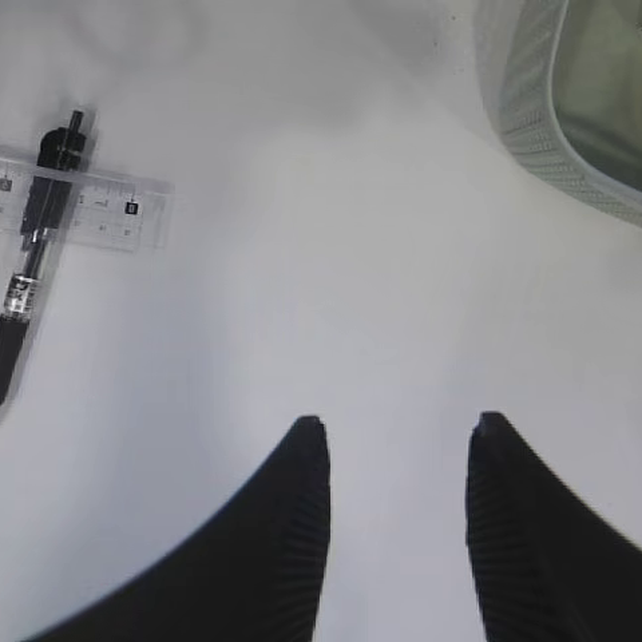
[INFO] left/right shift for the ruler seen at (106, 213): Left 12.3 cm
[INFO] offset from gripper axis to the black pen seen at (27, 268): Left 15.5 cm, then down 3.3 cm
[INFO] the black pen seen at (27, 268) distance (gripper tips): 23.1 cm
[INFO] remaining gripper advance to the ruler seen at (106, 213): 18.0 cm
